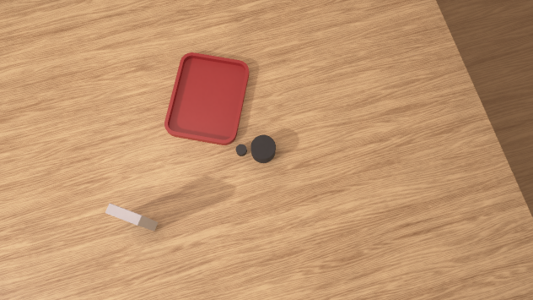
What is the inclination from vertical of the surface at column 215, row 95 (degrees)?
90
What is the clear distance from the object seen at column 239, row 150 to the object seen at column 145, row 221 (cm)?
19.0
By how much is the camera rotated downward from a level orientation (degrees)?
76
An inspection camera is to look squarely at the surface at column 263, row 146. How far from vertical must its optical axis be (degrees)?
0
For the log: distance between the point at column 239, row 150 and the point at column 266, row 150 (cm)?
5.5
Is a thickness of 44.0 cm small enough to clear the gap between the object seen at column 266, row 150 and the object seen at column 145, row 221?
no
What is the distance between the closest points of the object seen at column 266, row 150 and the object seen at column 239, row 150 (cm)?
0.8
